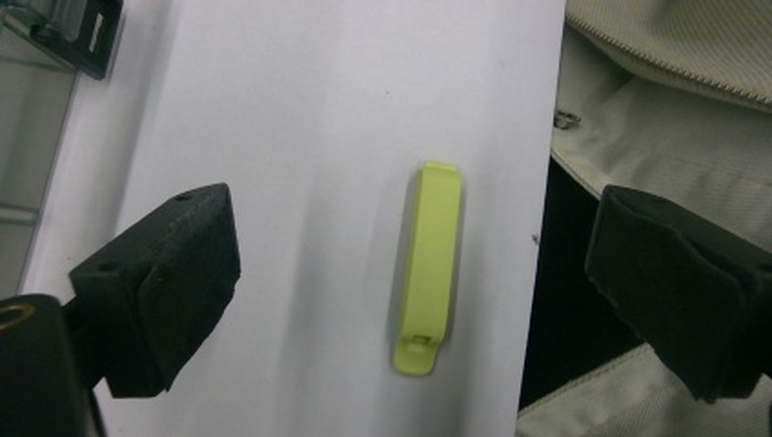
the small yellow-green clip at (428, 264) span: 7 centimetres.
